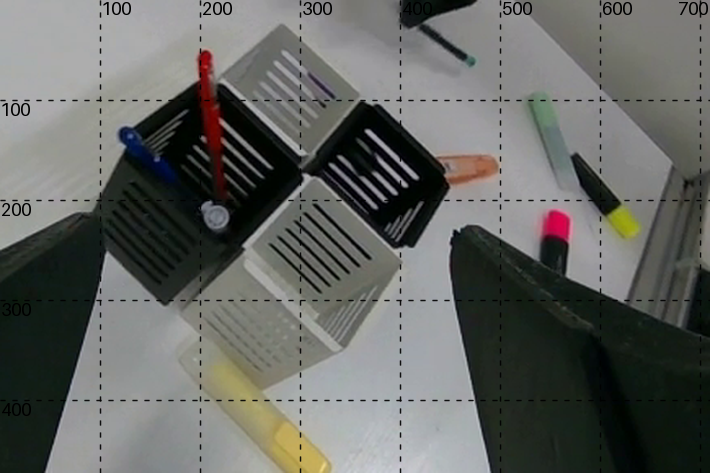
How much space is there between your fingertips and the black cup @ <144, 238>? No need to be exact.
10 inches
